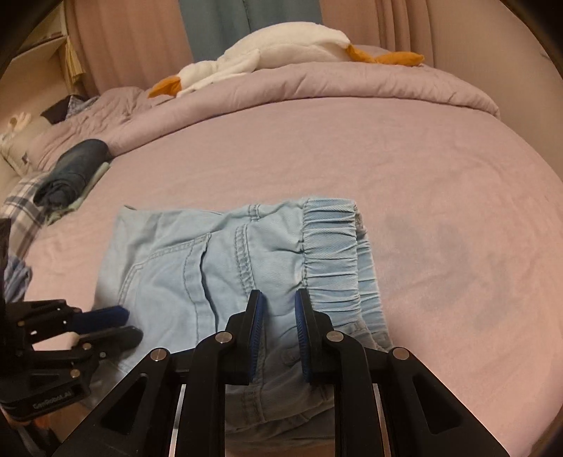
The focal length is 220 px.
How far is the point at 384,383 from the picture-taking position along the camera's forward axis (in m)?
0.060

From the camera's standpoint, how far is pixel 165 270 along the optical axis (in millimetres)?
135

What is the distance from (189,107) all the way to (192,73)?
0.762 feet

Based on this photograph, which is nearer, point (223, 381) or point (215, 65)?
point (223, 381)

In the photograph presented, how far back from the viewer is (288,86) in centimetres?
39.6

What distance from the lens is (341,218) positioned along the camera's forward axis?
0.127 m

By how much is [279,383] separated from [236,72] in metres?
0.713

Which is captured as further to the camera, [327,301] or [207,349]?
[327,301]

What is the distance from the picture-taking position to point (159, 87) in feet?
1.608

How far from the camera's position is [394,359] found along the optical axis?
0.200ft

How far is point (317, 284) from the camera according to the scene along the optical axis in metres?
0.115

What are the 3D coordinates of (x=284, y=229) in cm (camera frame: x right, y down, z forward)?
(0.3, -0.6, 13.3)

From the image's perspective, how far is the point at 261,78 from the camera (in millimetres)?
408

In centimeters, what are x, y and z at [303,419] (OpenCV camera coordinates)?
(1.2, 10.0, 8.9)

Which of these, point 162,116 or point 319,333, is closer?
point 319,333

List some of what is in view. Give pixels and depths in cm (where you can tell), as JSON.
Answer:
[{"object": "rolled pink duvet", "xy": [316, 84], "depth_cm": 37.9}, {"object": "white plush goose", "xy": [281, 46]}]

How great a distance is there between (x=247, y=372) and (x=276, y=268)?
6.8cm

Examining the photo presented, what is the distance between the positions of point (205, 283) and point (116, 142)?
0.562 metres
